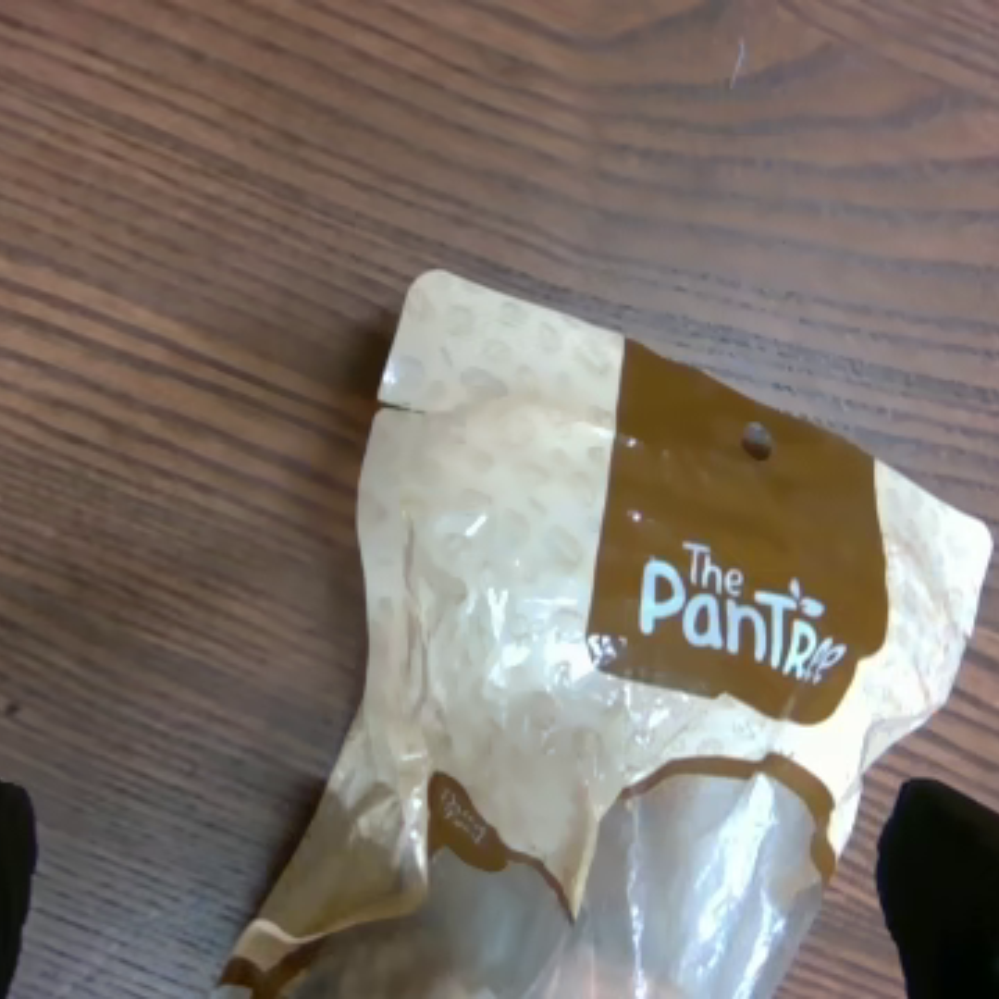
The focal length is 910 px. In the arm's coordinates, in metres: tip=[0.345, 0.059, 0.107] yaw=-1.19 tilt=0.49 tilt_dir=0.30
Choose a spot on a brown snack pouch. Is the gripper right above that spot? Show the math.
Brown snack pouch: at (636, 667)
Where the gripper would land: (424, 703)
Offset right in the image ≈ 0.036 m
Offset up in the image ≈ 0.008 m
Image right, in the arm's axes = (cos(yaw), sin(yaw)) = (cos(-1.19), sin(-1.19)) = (0.372, -0.928)
Image up, in the arm's axes = (-sin(yaw), cos(yaw)) = (0.928, 0.372)
Move = offset right × image right + offset up × image up = 0.036 × (0.372, -0.928) + 0.008 × (0.928, 0.372) = (0.021, -0.030) m
Goal = tip + move = (0.345, 0.059) + (0.021, -0.030) = (0.366, 0.029) m
Distance to move = √(0.021² + (-0.030)²) = 0.037 m
Lined up (within 0.02 m)? 0.037 ≥ 0.02, so no
